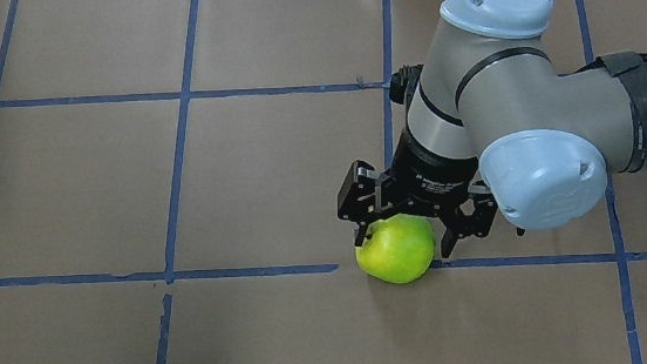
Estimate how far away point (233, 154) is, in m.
0.95
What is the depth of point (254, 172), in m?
0.94
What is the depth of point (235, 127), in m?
0.97
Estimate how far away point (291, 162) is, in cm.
94.5
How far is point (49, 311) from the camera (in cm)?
88.6
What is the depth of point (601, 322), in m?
0.84
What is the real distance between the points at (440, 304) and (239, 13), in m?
0.47
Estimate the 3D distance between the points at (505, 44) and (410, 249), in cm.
28.3
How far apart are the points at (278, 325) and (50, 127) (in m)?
0.39
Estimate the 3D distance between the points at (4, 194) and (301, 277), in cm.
37.0
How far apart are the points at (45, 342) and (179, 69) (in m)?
0.37
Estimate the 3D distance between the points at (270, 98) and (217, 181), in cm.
12.6
